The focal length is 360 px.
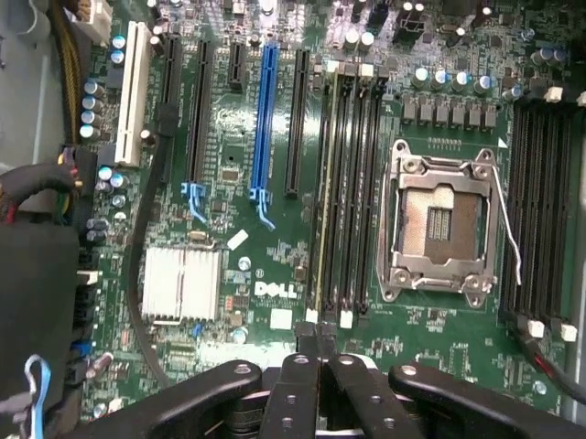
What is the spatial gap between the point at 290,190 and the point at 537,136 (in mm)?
163

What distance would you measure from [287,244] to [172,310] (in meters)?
0.081

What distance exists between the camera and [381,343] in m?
0.229

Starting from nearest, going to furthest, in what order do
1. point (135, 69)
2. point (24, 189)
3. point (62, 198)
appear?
point (24, 189)
point (62, 198)
point (135, 69)

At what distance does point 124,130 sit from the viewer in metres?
0.214

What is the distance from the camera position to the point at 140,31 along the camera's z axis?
8.48 inches

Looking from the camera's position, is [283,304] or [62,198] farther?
[283,304]

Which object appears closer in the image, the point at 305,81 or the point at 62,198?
the point at 62,198

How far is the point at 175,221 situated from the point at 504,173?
0.214 metres

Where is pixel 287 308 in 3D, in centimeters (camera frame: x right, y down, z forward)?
(-0.3, 5.4, 22.8)

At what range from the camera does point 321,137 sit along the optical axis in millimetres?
230

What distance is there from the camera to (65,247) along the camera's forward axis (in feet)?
0.628

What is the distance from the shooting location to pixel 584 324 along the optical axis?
224mm

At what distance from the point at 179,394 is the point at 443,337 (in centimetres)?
19.2

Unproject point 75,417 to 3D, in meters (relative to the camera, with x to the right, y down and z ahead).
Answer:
(-0.134, 0.120, 0.220)

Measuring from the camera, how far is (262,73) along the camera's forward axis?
22.5 centimetres

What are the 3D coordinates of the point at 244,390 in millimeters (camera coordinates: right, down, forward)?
(-13, 44, 95)

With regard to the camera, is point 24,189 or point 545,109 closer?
point 24,189

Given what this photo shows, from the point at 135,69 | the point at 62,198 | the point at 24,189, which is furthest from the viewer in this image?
the point at 135,69

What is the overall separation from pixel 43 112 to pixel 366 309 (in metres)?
0.220

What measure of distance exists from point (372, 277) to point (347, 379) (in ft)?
0.448

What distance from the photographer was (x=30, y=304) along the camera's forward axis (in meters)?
0.167

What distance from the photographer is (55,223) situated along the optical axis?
19.9cm
